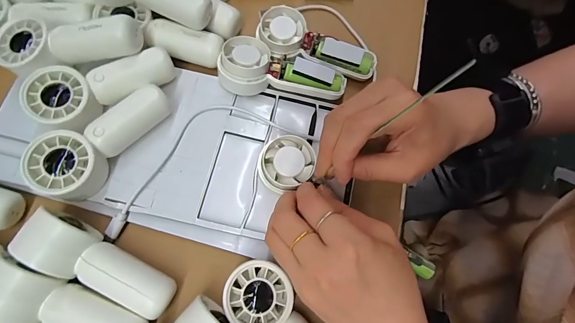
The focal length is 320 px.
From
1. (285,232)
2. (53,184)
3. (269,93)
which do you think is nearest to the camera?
(285,232)

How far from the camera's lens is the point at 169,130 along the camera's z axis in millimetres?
269

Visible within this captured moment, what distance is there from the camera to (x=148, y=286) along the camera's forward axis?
0.723 feet

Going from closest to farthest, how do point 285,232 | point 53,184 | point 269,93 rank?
point 285,232, point 53,184, point 269,93

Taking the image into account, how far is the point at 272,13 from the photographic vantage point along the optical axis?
295mm

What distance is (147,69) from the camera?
0.259 meters

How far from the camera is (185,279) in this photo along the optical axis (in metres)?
0.248

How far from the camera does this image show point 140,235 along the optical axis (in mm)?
251

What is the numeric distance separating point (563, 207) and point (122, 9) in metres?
0.375

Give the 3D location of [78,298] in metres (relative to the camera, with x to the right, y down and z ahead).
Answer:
(-0.139, 0.092, 0.212)

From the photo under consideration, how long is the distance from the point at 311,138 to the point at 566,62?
0.243 meters

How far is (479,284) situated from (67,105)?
392mm

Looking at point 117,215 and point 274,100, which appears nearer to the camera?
point 117,215

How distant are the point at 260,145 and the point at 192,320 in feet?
0.463

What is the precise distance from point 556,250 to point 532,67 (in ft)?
0.579

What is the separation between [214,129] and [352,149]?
125 millimetres

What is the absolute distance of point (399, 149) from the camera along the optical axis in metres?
0.232

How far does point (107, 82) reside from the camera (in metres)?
0.248

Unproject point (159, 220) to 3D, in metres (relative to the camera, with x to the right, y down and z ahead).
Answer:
(-0.100, 0.046, 0.251)

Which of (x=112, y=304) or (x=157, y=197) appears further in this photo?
(x=157, y=197)

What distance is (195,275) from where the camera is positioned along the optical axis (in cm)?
25.0

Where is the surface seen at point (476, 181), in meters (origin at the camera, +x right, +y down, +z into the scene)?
(0.154, 0.017, 0.271)

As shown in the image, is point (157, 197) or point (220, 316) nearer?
point (220, 316)
